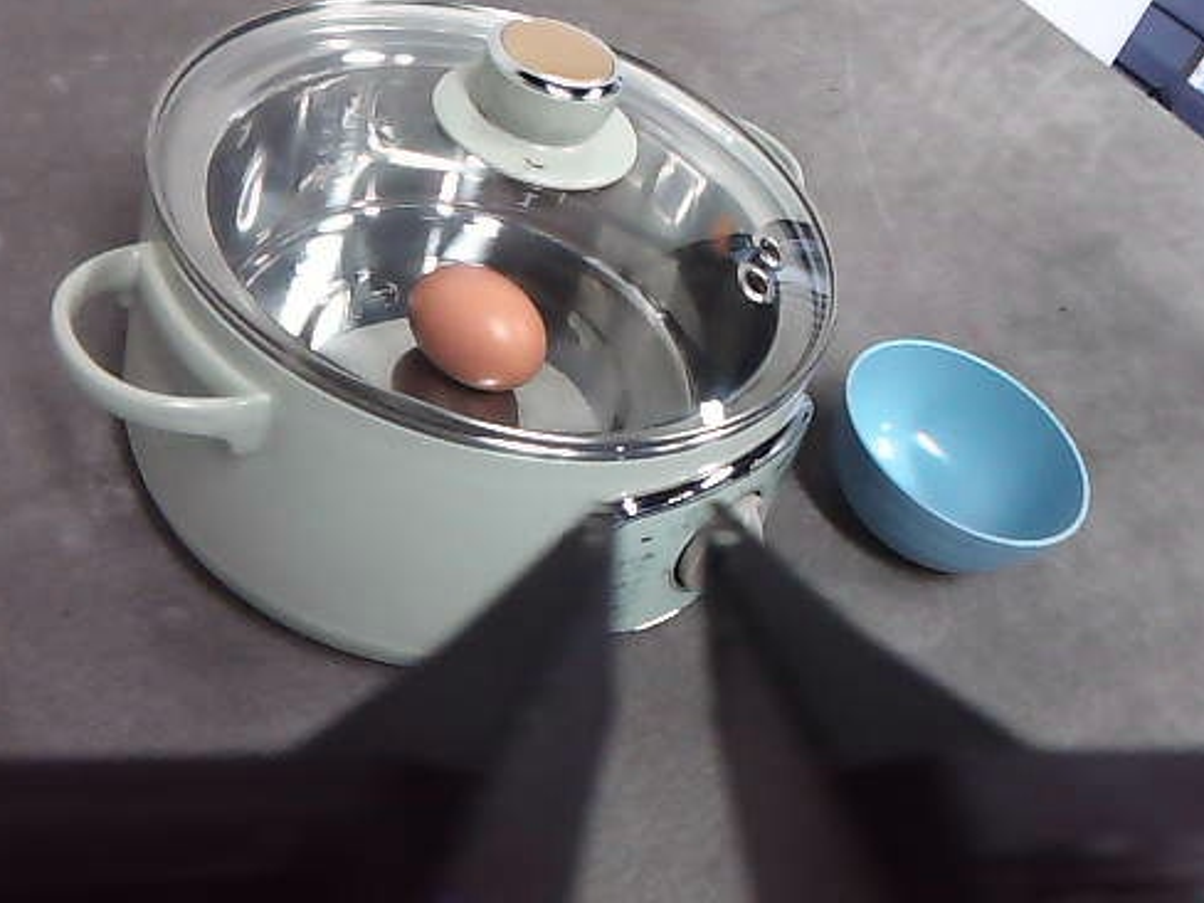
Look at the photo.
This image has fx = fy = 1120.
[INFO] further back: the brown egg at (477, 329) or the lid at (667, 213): the lid
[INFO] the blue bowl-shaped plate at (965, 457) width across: 0.114 m
